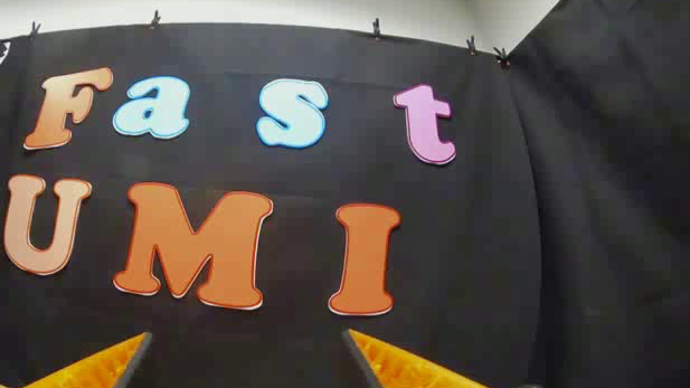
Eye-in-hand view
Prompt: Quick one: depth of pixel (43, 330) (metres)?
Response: about 0.646m

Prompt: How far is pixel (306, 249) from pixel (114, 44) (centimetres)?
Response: about 110.2cm

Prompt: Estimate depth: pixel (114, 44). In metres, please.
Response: about 1.056m

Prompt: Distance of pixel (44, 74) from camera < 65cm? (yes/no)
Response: no

